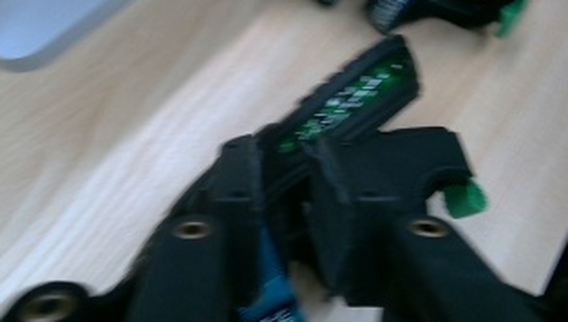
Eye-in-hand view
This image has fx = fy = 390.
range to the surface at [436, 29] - 285mm
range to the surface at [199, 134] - 229mm
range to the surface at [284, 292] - 141mm
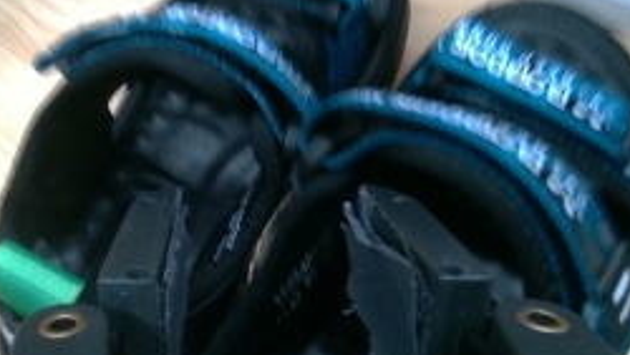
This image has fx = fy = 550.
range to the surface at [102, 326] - 63mm
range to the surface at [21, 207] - 121mm
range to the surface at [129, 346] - 70mm
